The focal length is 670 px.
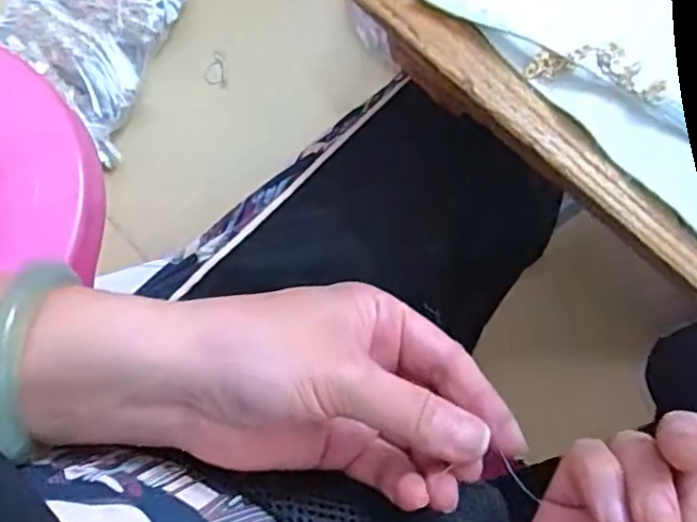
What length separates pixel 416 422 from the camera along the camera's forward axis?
0.23m

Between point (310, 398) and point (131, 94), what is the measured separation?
695mm

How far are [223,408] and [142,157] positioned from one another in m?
0.69

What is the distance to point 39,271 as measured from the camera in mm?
250

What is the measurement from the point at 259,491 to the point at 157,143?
0.68 m

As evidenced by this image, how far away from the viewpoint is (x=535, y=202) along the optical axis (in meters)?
0.45

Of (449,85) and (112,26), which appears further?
(112,26)

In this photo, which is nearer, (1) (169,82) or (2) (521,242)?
(2) (521,242)

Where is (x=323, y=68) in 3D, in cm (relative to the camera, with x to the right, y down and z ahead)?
(-3.3, -25.2, 87.4)

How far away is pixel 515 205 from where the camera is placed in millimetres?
447

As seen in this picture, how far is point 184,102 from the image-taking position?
0.86 meters

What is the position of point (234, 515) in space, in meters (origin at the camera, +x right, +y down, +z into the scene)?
(-0.041, 0.092, 0.241)

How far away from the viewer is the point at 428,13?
323 mm

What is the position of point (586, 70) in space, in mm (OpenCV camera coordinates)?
(111, -89, 312)

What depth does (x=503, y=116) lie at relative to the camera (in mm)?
311

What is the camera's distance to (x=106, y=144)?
2.612 ft

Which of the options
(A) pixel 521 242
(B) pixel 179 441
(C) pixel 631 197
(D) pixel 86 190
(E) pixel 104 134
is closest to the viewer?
(B) pixel 179 441

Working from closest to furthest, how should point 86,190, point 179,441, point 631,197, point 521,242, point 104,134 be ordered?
point 179,441
point 631,197
point 521,242
point 86,190
point 104,134

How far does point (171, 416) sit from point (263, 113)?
27.08 inches

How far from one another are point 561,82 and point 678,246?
0.09m

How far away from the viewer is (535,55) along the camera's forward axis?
1.025 ft

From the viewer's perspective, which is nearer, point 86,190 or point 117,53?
point 86,190

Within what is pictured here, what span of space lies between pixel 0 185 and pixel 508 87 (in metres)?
0.41
